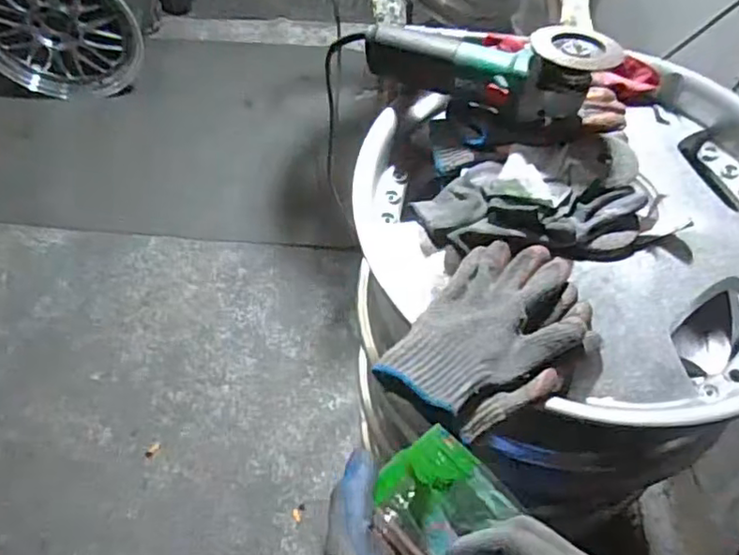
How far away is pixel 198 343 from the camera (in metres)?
1.46

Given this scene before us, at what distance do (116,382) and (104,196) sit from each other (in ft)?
1.94

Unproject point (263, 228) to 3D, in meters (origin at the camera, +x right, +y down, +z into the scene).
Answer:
(-0.283, -0.131, 1.671)

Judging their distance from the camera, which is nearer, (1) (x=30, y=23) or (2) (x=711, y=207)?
(2) (x=711, y=207)

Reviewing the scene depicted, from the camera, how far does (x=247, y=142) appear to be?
172.8cm

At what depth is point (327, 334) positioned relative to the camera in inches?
57.78

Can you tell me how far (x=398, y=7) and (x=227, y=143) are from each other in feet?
2.77

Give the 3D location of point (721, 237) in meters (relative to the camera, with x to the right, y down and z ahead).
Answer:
(0.365, -0.041, 0.652)

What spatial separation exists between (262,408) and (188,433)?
0.17 meters

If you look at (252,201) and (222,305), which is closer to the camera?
(222,305)

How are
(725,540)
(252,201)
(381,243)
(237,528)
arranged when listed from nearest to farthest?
(381,243)
(725,540)
(237,528)
(252,201)

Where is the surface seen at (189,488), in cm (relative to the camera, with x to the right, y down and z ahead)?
(-37.2, 43.9, 130.4)

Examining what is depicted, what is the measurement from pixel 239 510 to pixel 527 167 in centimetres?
96.7

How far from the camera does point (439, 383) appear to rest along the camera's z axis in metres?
0.51

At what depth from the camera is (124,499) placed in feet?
4.19

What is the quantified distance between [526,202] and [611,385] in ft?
0.64

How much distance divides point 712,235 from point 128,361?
4.018ft

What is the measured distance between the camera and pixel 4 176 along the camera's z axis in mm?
1723

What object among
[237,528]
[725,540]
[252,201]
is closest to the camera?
[725,540]

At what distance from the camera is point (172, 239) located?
161.3cm

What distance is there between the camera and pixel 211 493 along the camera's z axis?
51.25 inches

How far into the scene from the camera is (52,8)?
1644 millimetres

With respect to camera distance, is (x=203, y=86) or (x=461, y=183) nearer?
(x=461, y=183)
